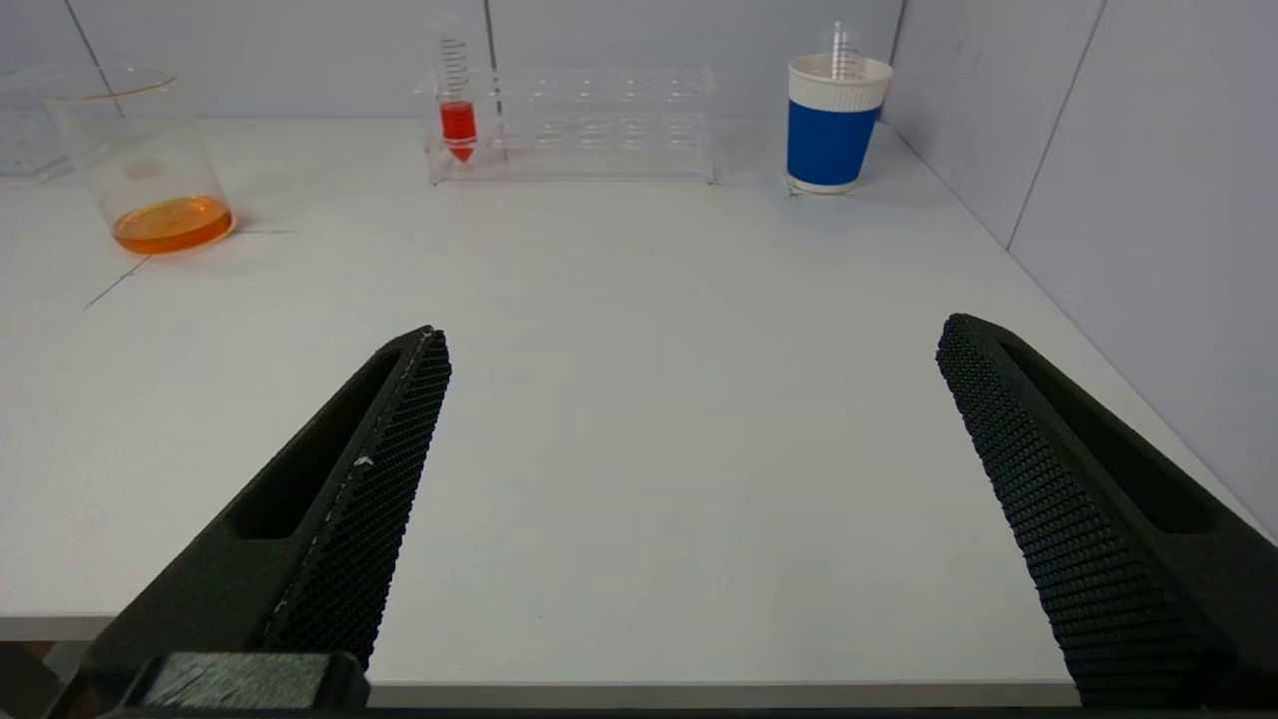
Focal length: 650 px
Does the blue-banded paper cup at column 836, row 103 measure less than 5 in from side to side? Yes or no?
Yes.
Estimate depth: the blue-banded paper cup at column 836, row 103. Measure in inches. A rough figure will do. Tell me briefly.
19 in or so.
